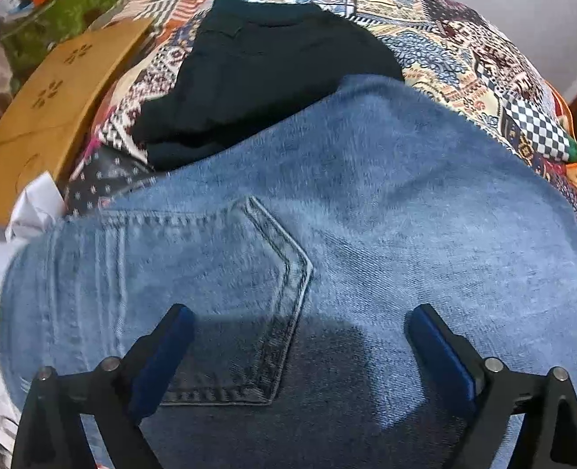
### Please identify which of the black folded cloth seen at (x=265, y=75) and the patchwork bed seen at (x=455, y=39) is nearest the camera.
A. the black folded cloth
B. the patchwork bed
A

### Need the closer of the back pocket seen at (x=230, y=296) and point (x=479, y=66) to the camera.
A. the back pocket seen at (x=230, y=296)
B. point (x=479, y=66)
A

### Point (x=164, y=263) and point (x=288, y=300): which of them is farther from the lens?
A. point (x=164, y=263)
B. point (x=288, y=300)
A

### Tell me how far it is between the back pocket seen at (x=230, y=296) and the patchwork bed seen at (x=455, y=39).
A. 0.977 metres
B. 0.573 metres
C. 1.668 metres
B

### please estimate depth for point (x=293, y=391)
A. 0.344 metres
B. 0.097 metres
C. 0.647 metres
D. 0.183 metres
B

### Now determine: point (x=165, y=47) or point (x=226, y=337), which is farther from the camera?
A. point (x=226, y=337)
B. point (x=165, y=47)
B

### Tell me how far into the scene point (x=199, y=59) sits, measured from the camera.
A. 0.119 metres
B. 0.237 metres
B

